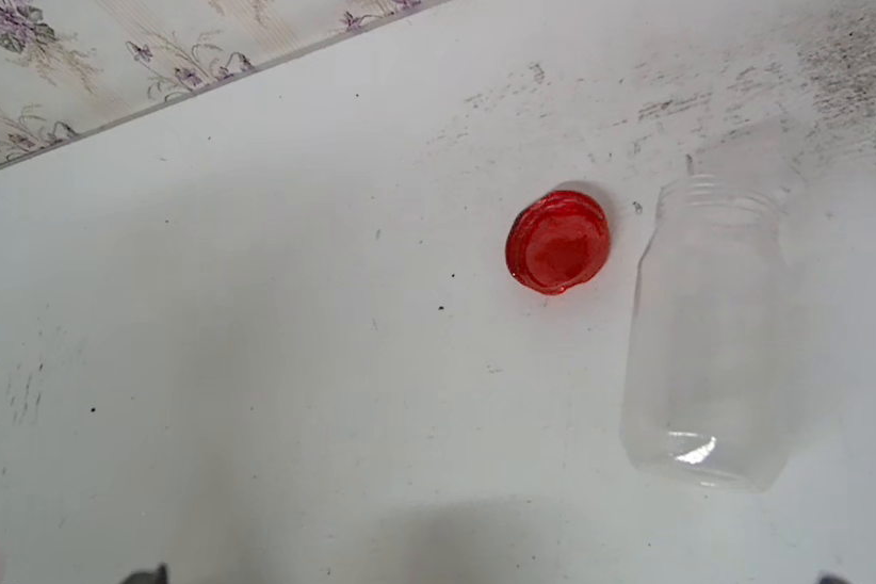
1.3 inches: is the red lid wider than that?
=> Yes
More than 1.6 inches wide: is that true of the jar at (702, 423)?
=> Yes
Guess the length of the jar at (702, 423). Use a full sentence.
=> The true length of the jar at (702, 423), not its pixel size, is 6.1 inches.
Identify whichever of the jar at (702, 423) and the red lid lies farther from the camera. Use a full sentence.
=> Between the jar at (702, 423) and the red lid, the more distant from the lens is the red lid.
